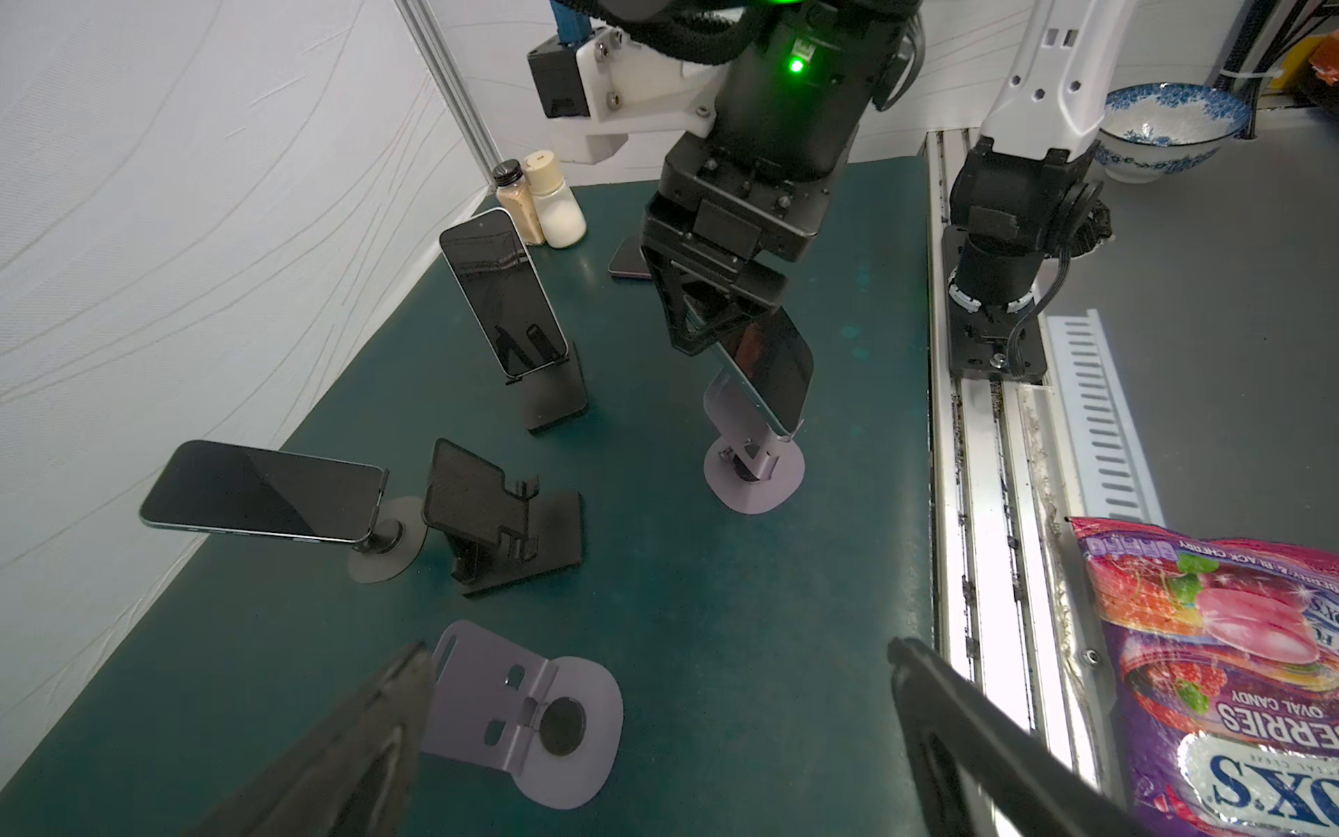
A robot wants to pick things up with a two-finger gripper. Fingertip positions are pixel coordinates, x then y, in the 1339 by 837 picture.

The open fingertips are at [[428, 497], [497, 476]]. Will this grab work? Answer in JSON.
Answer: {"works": true}

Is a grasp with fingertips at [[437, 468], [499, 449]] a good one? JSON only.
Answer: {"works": true}

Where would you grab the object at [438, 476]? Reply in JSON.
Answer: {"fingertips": [[453, 549], [478, 447]]}

